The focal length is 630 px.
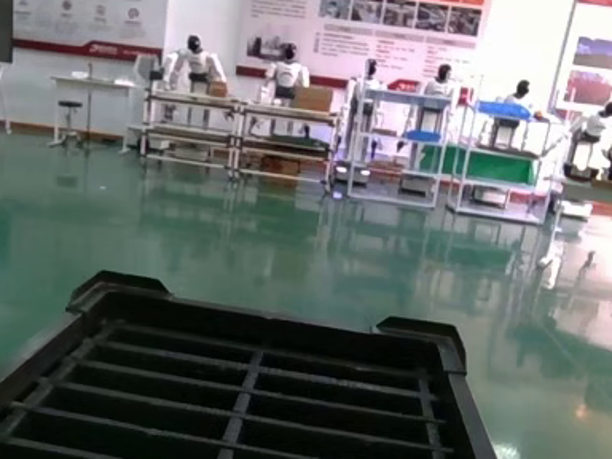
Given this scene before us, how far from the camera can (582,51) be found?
249.92 inches

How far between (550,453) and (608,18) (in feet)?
17.401

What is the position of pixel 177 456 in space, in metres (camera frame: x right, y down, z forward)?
(-0.082, 0.146, 0.387)

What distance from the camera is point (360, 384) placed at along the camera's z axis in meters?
0.494

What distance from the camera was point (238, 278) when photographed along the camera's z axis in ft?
11.377

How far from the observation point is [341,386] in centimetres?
48.8

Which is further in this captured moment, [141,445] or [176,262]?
[176,262]

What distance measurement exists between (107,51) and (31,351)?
6.820 meters

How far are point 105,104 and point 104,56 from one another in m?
0.500

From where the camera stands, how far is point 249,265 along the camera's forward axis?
3737mm

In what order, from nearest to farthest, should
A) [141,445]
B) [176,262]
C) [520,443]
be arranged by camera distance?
[141,445]
[520,443]
[176,262]

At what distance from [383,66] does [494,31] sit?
1.124 meters

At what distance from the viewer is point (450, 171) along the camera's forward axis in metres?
6.123

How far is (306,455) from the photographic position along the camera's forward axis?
1.370 ft

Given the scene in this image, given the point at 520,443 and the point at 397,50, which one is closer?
the point at 520,443

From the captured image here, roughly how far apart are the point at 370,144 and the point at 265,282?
316.5 centimetres

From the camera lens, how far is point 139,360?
0.504m

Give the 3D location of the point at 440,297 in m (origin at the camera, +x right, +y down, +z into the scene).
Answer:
(0.802, 0.411, 3.782)

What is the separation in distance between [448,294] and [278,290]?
3.763ft

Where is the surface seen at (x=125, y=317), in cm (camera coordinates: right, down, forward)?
(-16.7, 8.2, 56.2)

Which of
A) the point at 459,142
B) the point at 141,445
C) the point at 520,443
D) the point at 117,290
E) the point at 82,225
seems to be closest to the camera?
the point at 141,445

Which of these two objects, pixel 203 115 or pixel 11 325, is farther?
pixel 203 115

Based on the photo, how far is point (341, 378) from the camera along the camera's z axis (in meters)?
0.523
